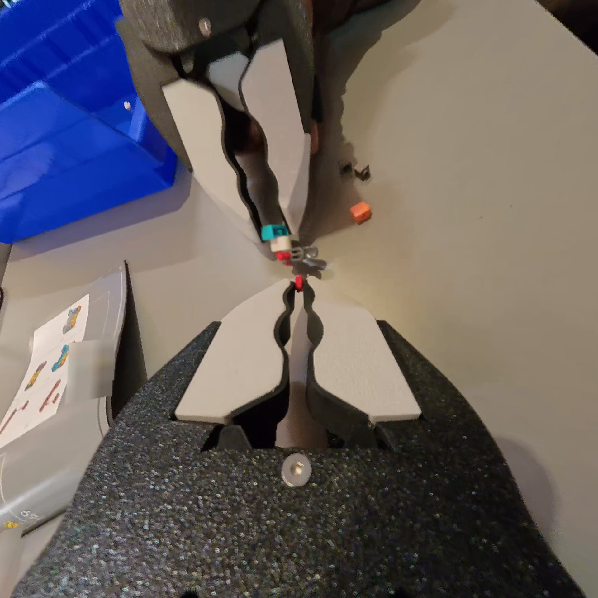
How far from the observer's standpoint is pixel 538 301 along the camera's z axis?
0.12m

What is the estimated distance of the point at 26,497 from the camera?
0.16 metres

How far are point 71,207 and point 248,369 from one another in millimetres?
314

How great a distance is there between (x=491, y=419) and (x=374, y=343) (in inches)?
3.13

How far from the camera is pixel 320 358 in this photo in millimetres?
80

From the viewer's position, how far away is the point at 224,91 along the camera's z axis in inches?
5.80

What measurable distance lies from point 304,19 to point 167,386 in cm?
16.7

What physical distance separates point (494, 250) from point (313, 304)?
108mm

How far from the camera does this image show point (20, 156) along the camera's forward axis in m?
0.20

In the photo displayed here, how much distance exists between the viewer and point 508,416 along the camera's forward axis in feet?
0.37

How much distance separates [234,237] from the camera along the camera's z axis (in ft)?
0.66

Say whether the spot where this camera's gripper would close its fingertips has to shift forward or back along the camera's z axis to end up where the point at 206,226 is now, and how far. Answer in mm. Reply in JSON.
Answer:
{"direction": "forward", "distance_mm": 71}

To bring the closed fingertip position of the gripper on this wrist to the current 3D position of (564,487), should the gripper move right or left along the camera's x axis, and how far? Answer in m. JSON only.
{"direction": "right", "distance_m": 0.107}

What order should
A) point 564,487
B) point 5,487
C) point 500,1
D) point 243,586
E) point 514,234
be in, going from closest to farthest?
point 243,586 < point 564,487 < point 514,234 < point 5,487 < point 500,1

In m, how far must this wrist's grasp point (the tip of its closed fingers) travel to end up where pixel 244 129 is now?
0.12

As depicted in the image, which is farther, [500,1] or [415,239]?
[500,1]

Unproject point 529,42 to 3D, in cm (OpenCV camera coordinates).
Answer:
(15.1, -16.8, 16.4)

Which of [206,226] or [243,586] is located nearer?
[243,586]

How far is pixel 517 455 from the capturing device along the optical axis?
108mm

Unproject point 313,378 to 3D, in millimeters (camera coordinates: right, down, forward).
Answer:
(4, 23, 73)

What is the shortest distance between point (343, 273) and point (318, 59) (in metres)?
0.22

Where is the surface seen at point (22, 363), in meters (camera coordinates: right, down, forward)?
(-0.266, 0.062, 0.242)

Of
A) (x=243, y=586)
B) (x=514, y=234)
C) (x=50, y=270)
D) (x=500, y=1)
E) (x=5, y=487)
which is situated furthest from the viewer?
(x=50, y=270)

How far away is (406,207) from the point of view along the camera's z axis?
0.523 feet

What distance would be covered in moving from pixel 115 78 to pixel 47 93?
0.23 metres

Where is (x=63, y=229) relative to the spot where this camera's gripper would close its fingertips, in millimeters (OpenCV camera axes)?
(-274, -72, 149)

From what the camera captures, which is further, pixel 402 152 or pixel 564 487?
pixel 402 152
